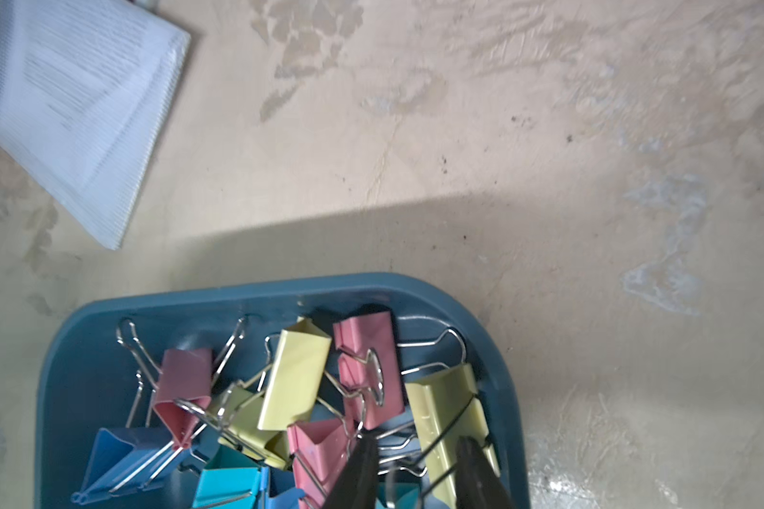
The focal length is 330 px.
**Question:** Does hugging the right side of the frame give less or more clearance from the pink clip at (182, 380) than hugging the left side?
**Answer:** More

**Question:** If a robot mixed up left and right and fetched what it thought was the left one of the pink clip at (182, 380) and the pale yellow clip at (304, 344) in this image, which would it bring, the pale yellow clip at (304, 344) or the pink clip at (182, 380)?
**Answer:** The pale yellow clip

